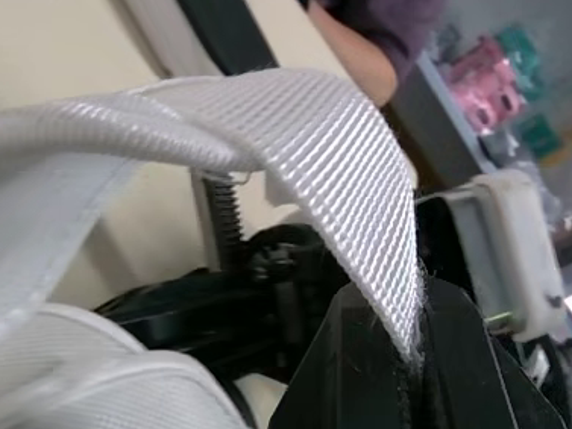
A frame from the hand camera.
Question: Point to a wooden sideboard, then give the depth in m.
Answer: Not visible

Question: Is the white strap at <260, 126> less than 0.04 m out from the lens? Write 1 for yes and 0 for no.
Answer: 0

